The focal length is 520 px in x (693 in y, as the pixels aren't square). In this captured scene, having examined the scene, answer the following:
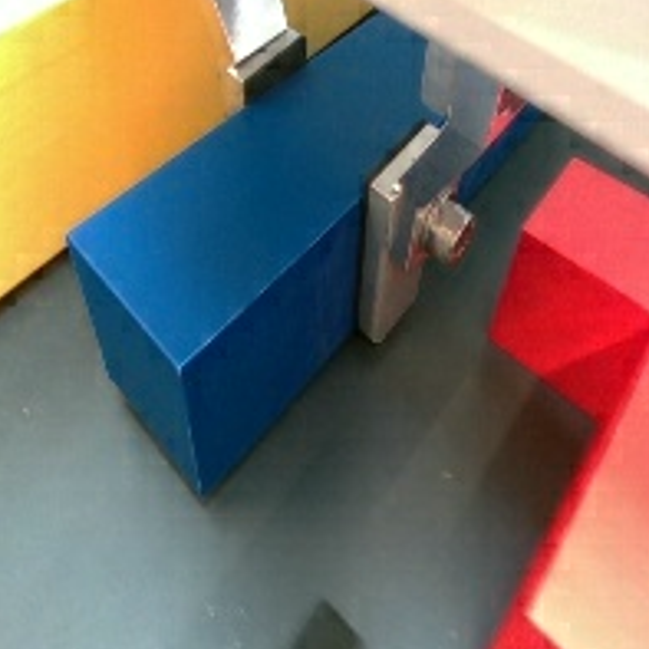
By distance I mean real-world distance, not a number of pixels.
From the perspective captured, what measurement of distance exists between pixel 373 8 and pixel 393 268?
0.151 metres

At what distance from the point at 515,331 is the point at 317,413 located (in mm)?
56

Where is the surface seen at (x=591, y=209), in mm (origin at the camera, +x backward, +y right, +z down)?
(-130, 65, -21)

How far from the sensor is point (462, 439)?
0.130 metres

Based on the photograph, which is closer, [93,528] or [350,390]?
[93,528]

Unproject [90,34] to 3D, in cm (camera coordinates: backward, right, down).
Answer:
(-13.5, -6.2, -5.8)

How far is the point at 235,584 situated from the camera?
10.8cm

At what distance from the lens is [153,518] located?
115mm

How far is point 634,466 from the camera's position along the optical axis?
0.306ft

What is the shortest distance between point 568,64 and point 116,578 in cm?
10.7

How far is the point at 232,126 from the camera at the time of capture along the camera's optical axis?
0.400 ft

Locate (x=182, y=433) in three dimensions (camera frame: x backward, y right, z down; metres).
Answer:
(-0.100, -0.028, 0.016)

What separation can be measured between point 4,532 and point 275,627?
0.211ft

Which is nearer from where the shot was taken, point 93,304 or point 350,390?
point 93,304

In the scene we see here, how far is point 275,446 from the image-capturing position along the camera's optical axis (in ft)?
0.414

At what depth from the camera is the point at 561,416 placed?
135 millimetres

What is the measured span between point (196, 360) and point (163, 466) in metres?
0.043

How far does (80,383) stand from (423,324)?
9.5cm

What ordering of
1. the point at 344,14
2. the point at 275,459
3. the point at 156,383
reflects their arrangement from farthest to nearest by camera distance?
1. the point at 344,14
2. the point at 275,459
3. the point at 156,383

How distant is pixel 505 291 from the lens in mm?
137

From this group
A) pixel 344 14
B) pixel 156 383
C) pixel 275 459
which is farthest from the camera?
pixel 344 14

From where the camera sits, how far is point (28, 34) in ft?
0.401

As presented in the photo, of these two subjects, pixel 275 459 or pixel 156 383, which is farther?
pixel 275 459
